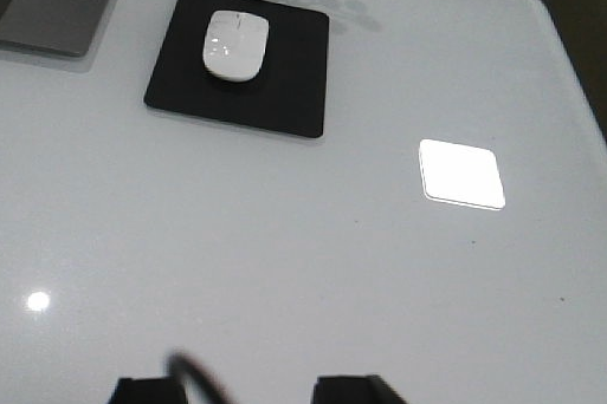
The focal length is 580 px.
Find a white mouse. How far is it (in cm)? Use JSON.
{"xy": [236, 45], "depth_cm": 55.7}
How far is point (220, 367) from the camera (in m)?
0.381
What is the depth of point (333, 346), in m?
0.402
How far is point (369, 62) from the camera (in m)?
0.611
